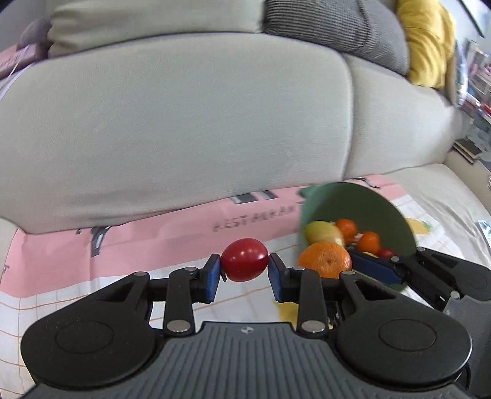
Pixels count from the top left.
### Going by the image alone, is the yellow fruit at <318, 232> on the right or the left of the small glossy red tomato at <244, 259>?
right

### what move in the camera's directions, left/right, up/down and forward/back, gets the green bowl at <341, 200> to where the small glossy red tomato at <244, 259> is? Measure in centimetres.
15.7 to the left, then 4.1 down, then 21.8 back

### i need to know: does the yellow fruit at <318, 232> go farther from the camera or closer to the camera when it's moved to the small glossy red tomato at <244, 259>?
closer

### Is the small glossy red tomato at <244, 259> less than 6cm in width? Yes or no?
Yes

